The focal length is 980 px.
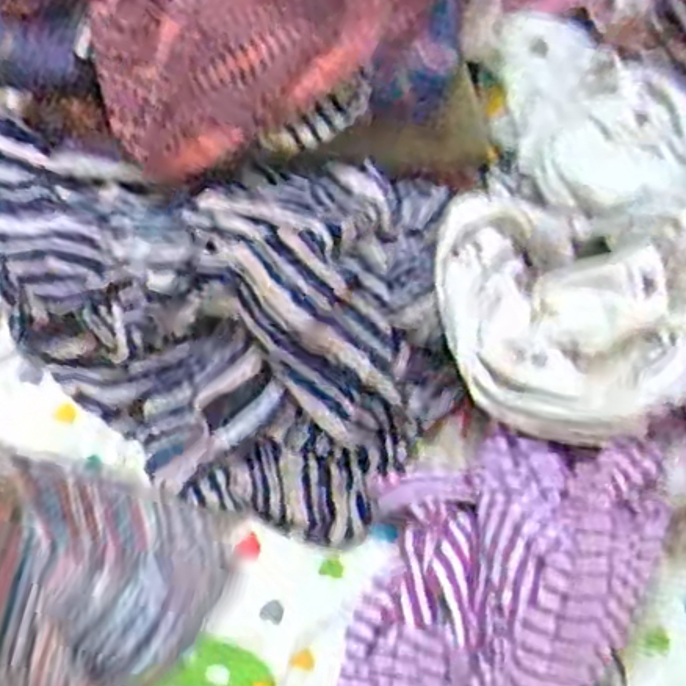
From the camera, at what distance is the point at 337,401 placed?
1.793 ft

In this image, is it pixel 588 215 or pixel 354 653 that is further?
pixel 588 215

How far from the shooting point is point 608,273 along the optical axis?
0.522 m

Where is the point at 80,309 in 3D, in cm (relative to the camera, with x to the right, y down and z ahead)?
(-15.0, -1.9, 55.5)

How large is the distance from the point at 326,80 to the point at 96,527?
29.8cm

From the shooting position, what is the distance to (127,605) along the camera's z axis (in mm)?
343

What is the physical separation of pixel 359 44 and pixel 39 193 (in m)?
0.205

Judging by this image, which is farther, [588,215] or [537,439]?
[588,215]

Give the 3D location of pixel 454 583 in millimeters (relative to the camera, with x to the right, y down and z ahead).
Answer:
(59, 128, 520)

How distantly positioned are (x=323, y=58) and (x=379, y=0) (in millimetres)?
41

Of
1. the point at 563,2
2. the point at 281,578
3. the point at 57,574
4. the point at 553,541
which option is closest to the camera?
the point at 57,574

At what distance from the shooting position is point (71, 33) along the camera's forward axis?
0.520 metres

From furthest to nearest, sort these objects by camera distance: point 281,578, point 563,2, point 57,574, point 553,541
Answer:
point 563,2
point 281,578
point 553,541
point 57,574

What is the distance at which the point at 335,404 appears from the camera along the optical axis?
0.547 meters

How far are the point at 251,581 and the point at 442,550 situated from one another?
11.2 cm

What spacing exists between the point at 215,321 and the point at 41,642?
0.240 m

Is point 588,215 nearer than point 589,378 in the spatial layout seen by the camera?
No

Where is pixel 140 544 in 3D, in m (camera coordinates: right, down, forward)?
(-0.071, 0.070, 0.338)

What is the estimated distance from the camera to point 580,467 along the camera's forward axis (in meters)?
0.516

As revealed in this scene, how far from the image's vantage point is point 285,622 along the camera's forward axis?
54.7 cm

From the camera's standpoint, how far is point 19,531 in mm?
318

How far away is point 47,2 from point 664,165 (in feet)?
1.179

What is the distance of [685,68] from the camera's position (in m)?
0.622
